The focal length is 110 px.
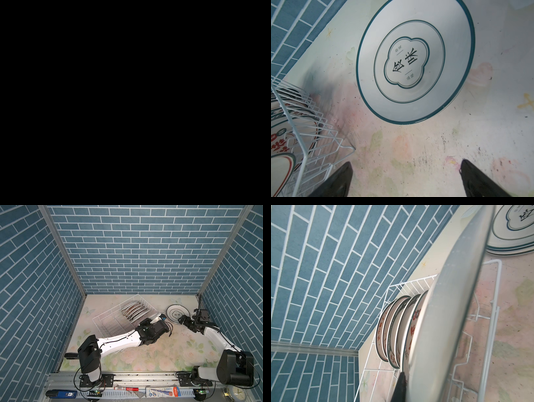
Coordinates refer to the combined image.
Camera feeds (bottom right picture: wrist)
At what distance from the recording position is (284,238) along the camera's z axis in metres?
0.380

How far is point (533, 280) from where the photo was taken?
0.206 m

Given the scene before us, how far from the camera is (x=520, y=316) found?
201 millimetres

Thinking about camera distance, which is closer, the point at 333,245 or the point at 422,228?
the point at 333,245

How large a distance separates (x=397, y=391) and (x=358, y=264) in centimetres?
49.5

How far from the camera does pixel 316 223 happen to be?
0.383 metres

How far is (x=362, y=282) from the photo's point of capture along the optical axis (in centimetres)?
52.8

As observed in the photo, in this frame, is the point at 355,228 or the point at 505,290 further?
the point at 355,228

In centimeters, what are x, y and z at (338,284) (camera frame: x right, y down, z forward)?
(-27.5, -7.5, 50.2)

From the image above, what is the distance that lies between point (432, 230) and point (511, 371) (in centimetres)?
52.1

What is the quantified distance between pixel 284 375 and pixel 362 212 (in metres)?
0.718

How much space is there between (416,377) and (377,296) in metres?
0.558

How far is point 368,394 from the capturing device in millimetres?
496

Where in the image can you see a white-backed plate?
(451, 316)

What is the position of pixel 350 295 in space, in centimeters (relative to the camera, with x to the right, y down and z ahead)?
(-24.6, -3.3, 54.6)

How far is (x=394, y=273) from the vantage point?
554 mm

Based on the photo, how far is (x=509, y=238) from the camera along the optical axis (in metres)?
0.230

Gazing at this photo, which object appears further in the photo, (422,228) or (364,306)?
(364,306)
